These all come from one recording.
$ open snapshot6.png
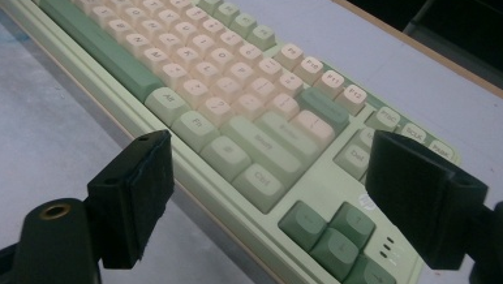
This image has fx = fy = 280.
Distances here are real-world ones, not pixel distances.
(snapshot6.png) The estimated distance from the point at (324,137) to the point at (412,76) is 228 mm.
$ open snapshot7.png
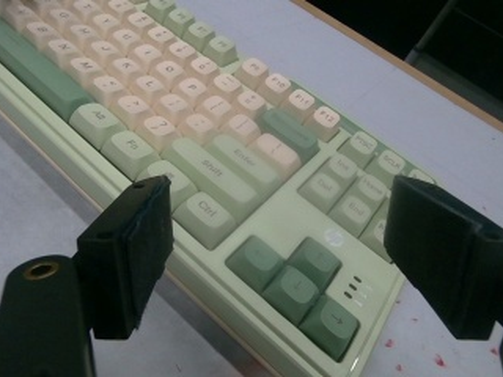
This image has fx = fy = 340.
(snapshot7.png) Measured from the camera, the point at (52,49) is 181 mm away.
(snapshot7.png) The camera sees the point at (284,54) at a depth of 335 mm.
